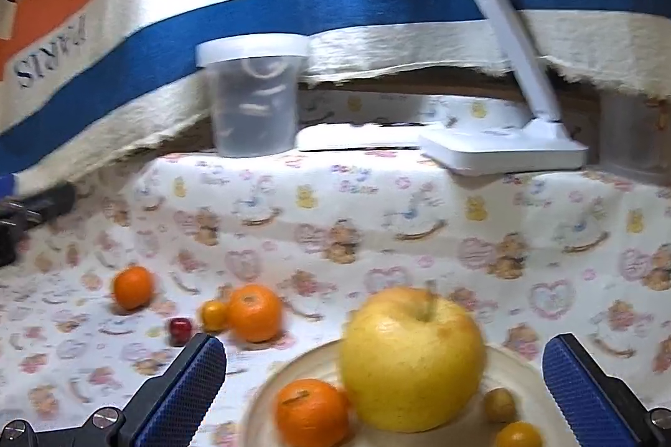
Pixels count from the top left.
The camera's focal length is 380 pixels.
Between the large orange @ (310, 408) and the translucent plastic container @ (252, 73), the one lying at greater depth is the translucent plastic container.
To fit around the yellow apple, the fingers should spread 8.0 cm.
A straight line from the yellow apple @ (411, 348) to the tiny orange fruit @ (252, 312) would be 15.6 cm long.
